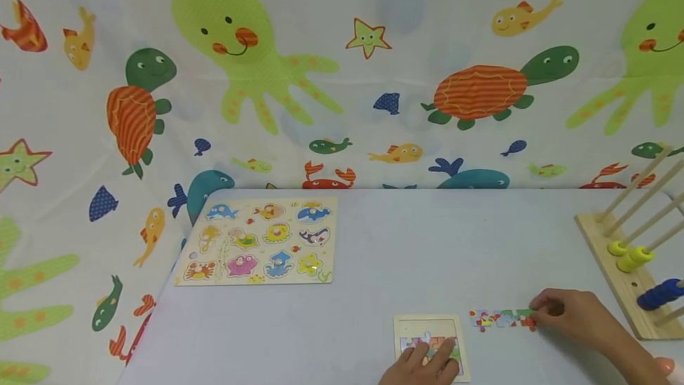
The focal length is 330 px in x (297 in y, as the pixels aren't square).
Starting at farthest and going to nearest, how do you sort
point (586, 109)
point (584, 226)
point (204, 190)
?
point (204, 190)
point (584, 226)
point (586, 109)

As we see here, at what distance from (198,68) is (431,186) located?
1.669ft

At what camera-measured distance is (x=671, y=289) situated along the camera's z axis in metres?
0.431

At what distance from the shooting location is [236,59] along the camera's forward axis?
0.532 metres

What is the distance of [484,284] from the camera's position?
1.802 feet

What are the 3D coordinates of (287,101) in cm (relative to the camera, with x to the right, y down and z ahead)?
(-9.3, -17.3, 59.0)

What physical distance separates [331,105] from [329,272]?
0.331 metres

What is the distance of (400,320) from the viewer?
1.724ft

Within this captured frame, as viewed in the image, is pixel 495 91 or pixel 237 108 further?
pixel 237 108

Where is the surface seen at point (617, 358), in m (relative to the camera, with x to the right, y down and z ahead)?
(0.357, 0.238, 0.386)

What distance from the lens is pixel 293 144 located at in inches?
26.61

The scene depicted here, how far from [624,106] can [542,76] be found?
165mm

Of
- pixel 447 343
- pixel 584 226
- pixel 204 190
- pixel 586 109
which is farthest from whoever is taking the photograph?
pixel 204 190

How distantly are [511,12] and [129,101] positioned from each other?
0.581m

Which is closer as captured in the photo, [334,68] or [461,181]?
[334,68]

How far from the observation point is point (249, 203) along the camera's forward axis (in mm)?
745

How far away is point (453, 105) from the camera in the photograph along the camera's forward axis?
1.820 ft

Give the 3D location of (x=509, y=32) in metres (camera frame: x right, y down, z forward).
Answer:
(0.233, -0.245, 0.453)

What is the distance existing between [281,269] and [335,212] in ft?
0.565

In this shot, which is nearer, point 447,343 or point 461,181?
point 447,343

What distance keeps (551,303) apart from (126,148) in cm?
70.3

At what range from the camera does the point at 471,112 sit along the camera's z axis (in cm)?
56.5

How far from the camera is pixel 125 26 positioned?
19.68 inches
